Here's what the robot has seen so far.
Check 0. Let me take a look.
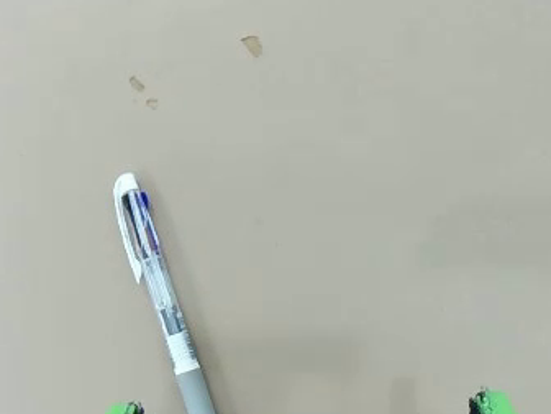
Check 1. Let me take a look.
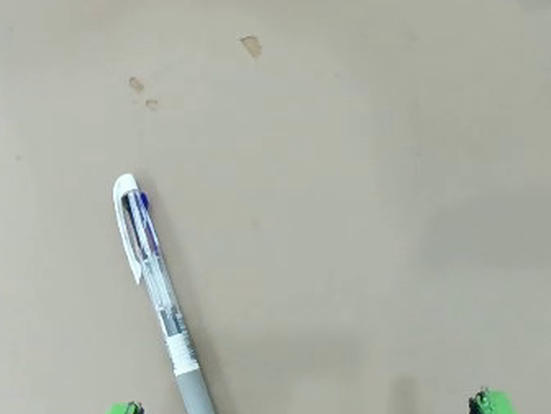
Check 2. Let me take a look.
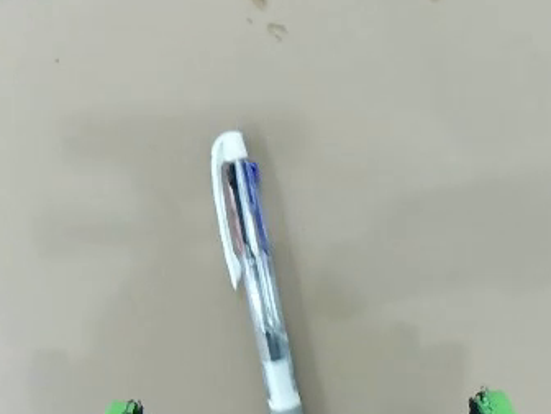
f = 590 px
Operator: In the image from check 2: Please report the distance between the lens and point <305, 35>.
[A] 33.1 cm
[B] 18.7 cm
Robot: B
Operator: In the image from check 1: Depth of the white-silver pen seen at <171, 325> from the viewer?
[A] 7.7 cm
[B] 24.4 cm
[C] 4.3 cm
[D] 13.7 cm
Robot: B
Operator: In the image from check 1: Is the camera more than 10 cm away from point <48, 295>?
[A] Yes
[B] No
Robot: A
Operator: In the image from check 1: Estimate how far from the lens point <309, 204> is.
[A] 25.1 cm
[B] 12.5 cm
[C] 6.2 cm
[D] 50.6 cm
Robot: A
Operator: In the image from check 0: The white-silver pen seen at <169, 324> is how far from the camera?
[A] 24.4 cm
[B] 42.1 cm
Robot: A
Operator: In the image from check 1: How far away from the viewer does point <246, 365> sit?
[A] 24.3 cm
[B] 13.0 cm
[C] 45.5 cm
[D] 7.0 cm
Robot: A
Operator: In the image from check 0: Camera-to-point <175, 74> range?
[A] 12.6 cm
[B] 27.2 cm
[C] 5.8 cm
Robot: B
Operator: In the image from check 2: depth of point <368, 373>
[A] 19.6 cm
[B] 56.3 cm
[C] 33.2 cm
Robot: A
